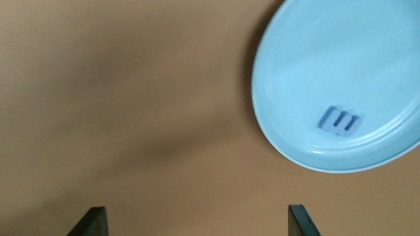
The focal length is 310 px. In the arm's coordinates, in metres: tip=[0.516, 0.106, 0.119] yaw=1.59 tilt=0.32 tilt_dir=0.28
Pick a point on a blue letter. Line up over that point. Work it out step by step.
Blue letter: pixel (340, 122)
Spot straight below the gripper: (193, 107)
Error right in the image: about 0.140 m
Error up in the image: about -0.021 m
Image right, in the arm's axes = (cos(yaw), sin(yaw)) = (cos(1.59), sin(1.59)) = (-0.019, 1.000)
Image up, in the arm's axes = (-sin(yaw), cos(yaw)) = (-1.000, -0.019)
Move = error right * image right + error up * image up = 0.140 * (-0.019, 1.000) + (-0.021) * (-1.000, -0.019) = (0.018, 0.140) m
Goal = tip + move = (0.516, 0.106) + (0.018, 0.140) = (0.534, 0.246) m
Length of the move = sqrt(0.018^2 + 0.140^2) = 0.141 m
Lined up before the move (within 0.02 m)? 0.141 >= 0.02, so no
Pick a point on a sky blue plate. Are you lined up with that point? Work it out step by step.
Sky blue plate: pixel (375, 42)
Spot straight below the gripper: (193, 107)
Error right in the image: about 0.164 m
Error up in the image: about 0.055 m
Image right, in the arm's axes = (cos(yaw), sin(yaw)) = (cos(1.59), sin(1.59)) = (-0.019, 1.000)
Image up, in the arm's axes = (-sin(yaw), cos(yaw)) = (-1.000, -0.019)
Move = error right * image right + error up * image up = 0.164 * (-0.019, 1.000) + 0.055 * (-1.000, -0.019) = (-0.058, 0.163) m
Goal = tip + move = (0.516, 0.106) + (-0.058, 0.163) = (0.458, 0.269) m
Length of the move = sqrt((-0.058)^2 + 0.163^2) = 0.173 m
Lined up (within 0.02 m)? 0.173 >= 0.02, so no
